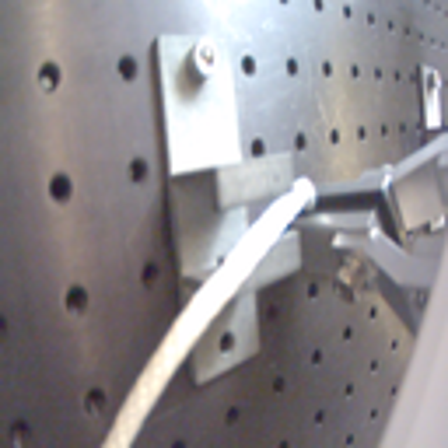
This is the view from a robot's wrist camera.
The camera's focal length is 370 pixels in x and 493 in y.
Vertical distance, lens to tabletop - 4.0 in
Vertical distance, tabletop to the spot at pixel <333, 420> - 0.0 in
